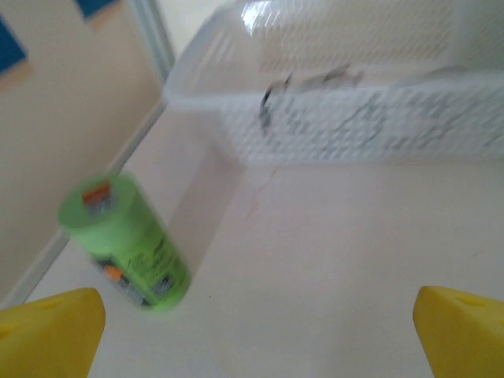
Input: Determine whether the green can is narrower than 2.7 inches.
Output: yes
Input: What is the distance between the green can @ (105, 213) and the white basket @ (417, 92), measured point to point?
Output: 9 inches
